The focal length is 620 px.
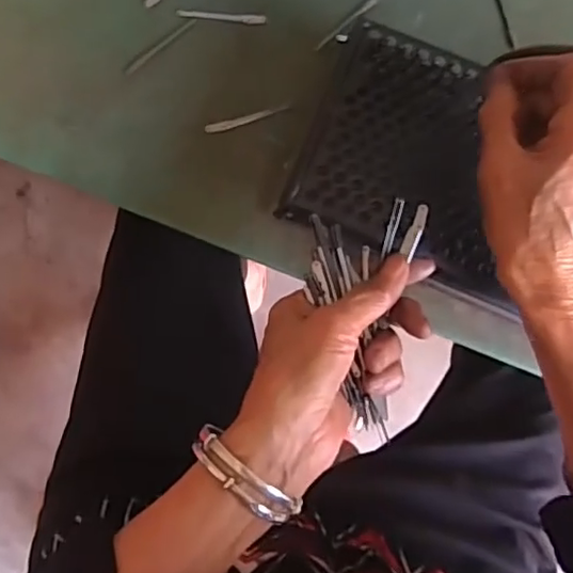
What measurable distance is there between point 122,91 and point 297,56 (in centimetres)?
13.7

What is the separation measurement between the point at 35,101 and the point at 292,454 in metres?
0.309

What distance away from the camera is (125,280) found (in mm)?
553

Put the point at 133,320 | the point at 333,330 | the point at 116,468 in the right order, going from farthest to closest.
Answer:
the point at 133,320
the point at 116,468
the point at 333,330

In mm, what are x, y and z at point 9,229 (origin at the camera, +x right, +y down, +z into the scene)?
(-456, -93, 979)

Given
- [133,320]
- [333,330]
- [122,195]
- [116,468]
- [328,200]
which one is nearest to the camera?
[333,330]

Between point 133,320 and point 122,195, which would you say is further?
point 133,320

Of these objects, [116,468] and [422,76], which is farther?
[116,468]

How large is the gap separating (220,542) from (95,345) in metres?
0.275

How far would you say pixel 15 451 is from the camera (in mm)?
960

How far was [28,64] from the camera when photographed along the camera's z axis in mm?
434

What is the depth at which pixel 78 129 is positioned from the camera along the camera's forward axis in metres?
0.437

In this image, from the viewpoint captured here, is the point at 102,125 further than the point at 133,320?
No

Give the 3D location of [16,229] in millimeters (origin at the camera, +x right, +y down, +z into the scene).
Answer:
(-445, -93, 984)

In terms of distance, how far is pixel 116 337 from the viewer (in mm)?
543

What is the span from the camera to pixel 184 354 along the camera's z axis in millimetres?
553

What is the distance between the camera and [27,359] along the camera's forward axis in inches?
38.89

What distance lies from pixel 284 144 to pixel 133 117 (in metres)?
0.114

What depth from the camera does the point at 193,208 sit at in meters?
0.455

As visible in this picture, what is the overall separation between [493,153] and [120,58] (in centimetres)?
27.7

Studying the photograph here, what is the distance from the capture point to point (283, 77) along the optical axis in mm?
468

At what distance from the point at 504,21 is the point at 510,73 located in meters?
0.184

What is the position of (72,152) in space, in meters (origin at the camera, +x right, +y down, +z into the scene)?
(-0.156, -0.098, 0.433)
